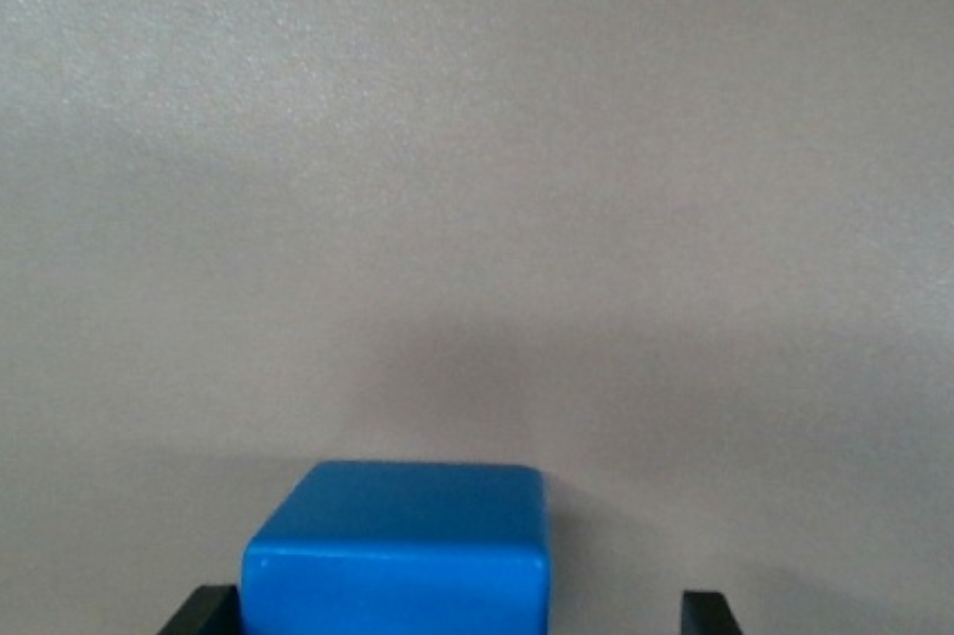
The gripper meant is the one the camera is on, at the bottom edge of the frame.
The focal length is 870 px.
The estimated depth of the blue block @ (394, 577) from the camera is 136 millimeters.
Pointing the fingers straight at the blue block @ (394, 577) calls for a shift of 10 millimeters left and 20 millimeters up.
